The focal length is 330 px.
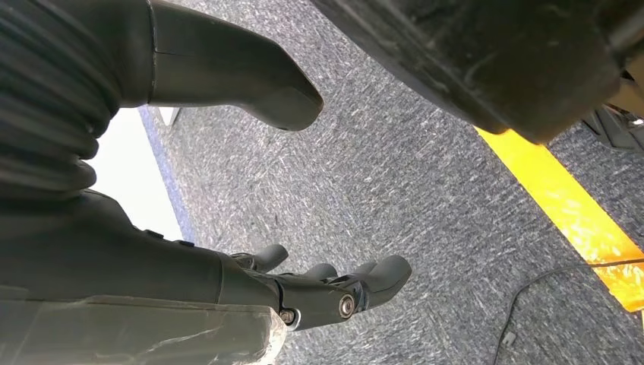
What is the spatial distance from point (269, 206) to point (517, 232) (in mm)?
653

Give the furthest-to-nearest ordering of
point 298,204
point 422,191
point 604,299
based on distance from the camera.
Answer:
1. point 298,204
2. point 422,191
3. point 604,299

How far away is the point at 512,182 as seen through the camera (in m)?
0.539

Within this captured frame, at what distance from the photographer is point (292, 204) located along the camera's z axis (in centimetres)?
91.5

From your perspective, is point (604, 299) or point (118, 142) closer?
point (604, 299)

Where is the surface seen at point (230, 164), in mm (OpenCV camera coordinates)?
(-308, -76, 1114)

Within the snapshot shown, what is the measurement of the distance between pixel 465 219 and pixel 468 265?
8.6 centimetres

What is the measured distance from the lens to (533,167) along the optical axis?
51.7 cm

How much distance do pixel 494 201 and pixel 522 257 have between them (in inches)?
4.00

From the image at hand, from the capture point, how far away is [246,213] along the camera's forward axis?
1.073 metres

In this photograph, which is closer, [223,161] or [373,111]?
[373,111]

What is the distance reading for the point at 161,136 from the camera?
1486mm

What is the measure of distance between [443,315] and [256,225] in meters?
0.613

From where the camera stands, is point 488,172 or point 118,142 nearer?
point 488,172

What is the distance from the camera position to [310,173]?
860 mm

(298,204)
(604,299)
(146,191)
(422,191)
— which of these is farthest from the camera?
(146,191)

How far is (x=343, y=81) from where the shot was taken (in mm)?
764

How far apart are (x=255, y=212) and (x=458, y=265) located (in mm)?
634

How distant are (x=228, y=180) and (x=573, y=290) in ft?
3.169

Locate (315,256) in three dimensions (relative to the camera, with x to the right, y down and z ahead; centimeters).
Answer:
(-1.4, 18.4, 86.7)

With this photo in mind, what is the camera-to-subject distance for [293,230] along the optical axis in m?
0.919

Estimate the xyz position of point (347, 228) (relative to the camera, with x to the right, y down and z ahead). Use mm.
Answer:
(64, 100, 788)

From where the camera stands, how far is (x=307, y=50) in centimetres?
83.7
